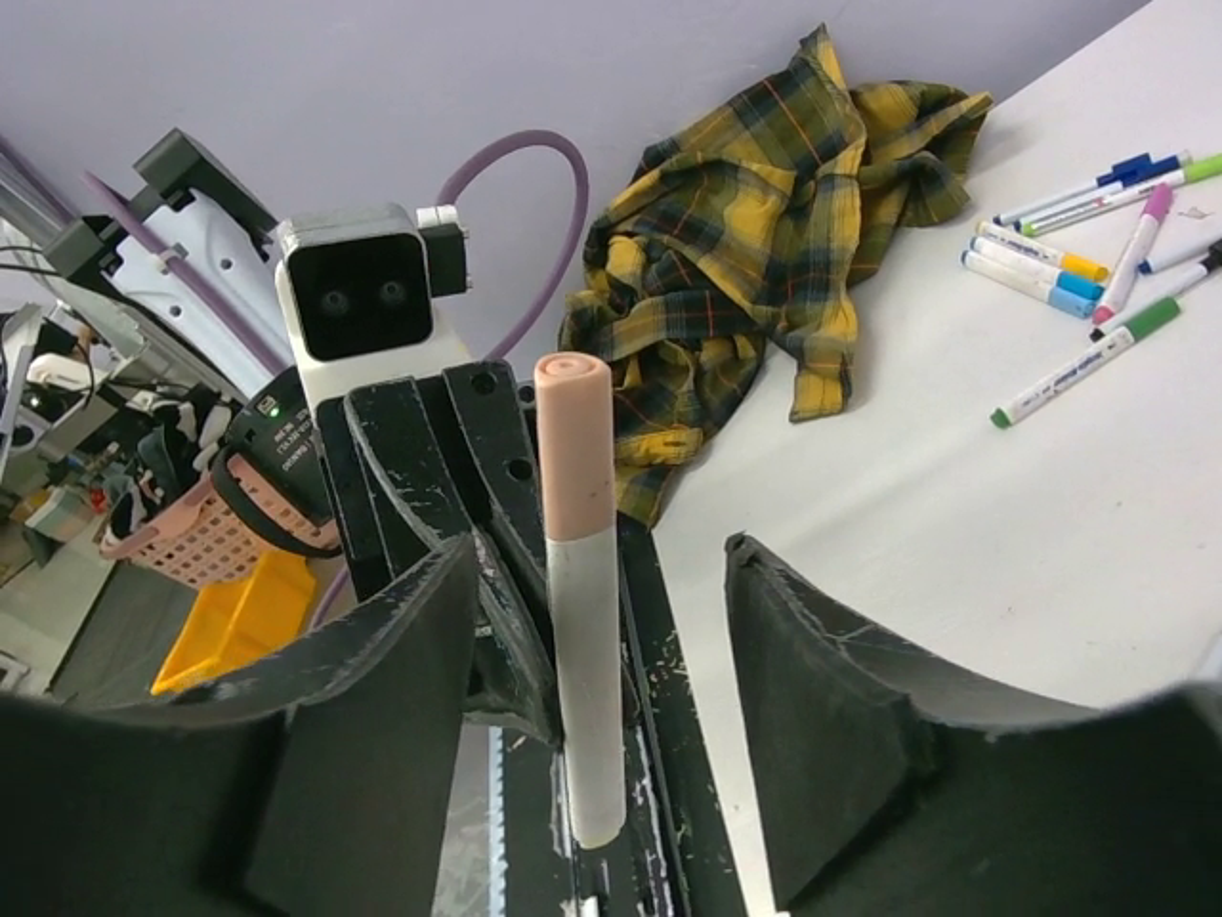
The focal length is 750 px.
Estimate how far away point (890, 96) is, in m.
0.670
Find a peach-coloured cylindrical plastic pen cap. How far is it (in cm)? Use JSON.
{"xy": [571, 440], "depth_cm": 11.5}
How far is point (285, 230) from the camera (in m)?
0.224
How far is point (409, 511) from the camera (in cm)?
19.9
